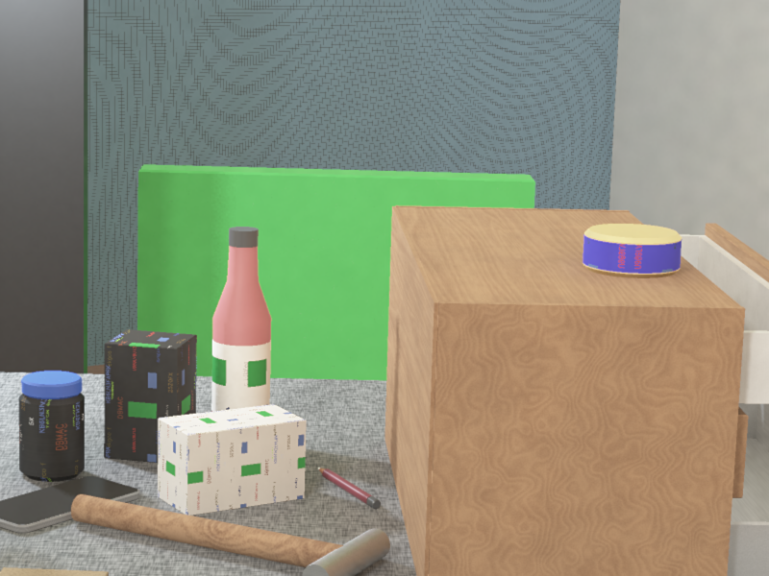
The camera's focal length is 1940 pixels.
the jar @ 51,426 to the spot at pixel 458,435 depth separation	0.3 m
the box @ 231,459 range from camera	1.8 m
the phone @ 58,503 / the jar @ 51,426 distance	0.1 m
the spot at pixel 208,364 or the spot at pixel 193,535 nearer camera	The spot at pixel 193,535
